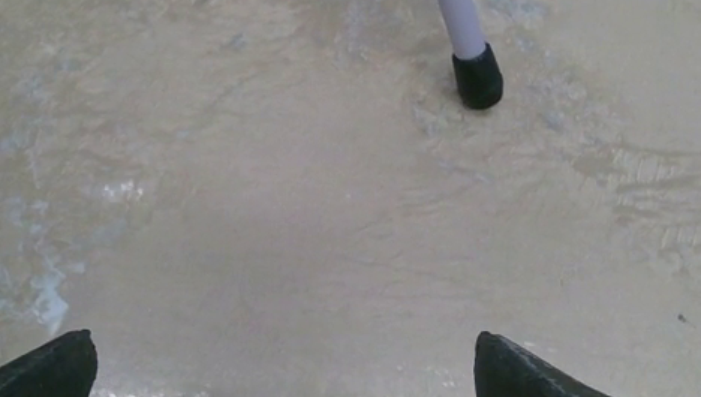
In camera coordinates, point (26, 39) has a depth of 28.5 centimetres.
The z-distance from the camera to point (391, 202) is 28.0 centimetres.
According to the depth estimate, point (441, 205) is 28.2 centimetres from the camera.
